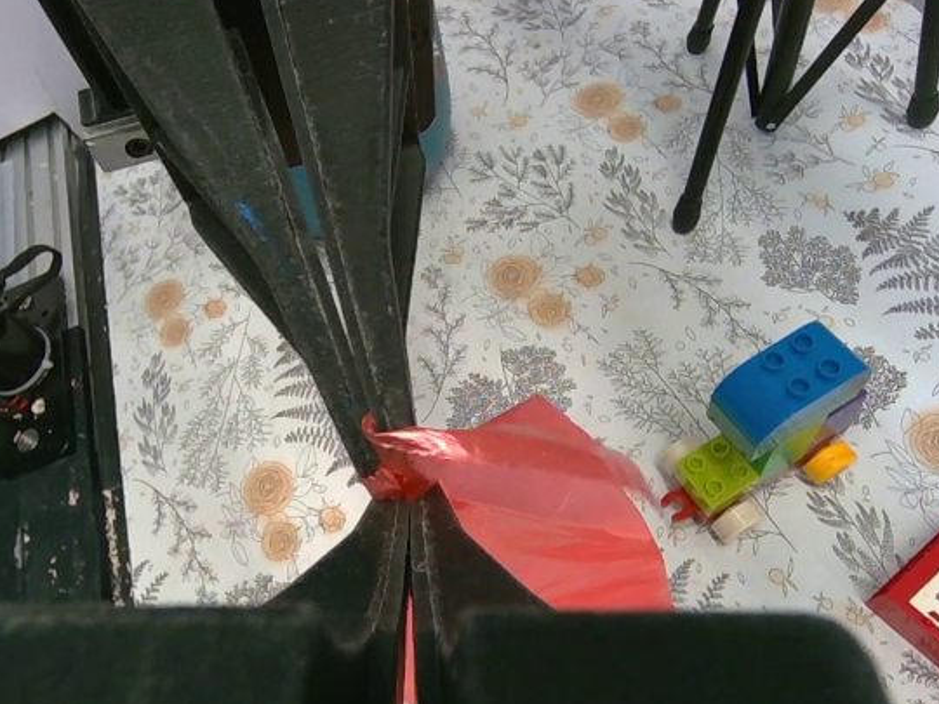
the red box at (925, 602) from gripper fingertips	12.7in
